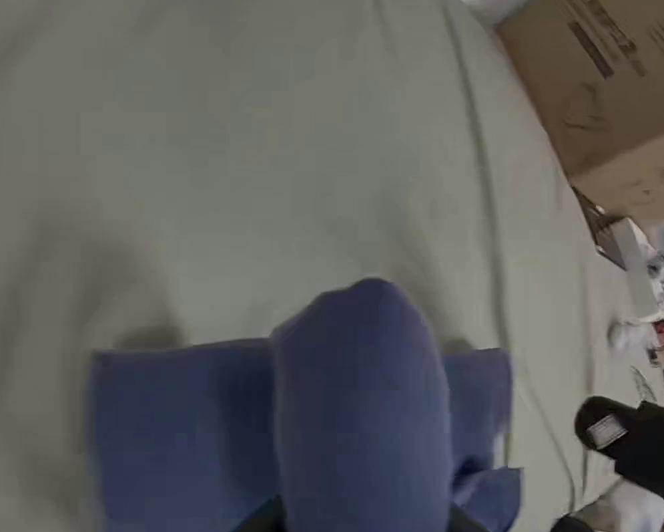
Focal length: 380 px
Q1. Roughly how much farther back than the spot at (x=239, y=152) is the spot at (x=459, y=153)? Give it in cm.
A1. 17.6 centimeters

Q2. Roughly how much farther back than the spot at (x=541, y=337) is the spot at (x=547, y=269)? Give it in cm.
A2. 7.3 centimeters

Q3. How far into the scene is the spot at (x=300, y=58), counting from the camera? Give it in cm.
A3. 32.6 centimeters

